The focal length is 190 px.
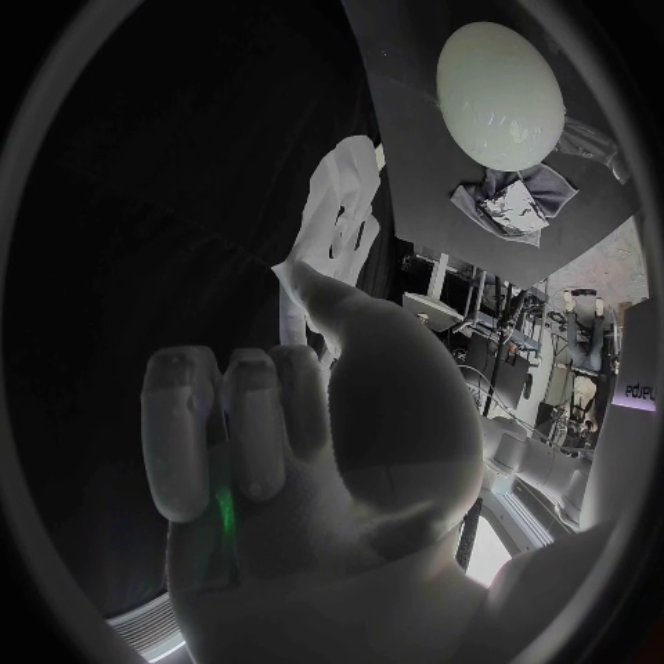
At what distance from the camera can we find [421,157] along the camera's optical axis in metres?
0.333

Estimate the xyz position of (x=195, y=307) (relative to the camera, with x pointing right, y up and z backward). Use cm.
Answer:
(-31.7, 4.6, -38.2)

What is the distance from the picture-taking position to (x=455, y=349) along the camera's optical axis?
2.019 m

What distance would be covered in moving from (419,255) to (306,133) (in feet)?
7.563

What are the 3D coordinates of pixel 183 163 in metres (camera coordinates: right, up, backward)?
(-0.281, 0.262, -0.240)

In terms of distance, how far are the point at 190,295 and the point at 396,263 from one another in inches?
101.17

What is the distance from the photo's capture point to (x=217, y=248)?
387 millimetres

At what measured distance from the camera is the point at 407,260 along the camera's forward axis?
2479 millimetres

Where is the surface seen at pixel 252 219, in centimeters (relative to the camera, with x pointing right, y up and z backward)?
(-20.2, 24.3, -44.6)

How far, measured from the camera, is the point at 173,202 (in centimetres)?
25.6

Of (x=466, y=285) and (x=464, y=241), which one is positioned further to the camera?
(x=466, y=285)

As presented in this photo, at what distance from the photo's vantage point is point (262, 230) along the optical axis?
1.601 feet

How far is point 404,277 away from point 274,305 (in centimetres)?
255.6

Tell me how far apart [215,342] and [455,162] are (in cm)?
70.6

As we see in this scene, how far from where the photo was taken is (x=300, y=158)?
502mm

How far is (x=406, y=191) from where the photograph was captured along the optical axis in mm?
462

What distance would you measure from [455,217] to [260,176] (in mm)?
569

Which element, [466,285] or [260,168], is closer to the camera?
[260,168]

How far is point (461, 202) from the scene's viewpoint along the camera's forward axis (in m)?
0.372

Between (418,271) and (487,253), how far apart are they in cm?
226.0

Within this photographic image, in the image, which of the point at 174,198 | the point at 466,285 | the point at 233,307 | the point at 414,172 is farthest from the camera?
the point at 466,285

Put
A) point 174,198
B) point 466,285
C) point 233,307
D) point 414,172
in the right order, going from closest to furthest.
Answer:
point 174,198 < point 414,172 < point 233,307 < point 466,285

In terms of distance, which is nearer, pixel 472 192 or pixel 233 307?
pixel 472 192
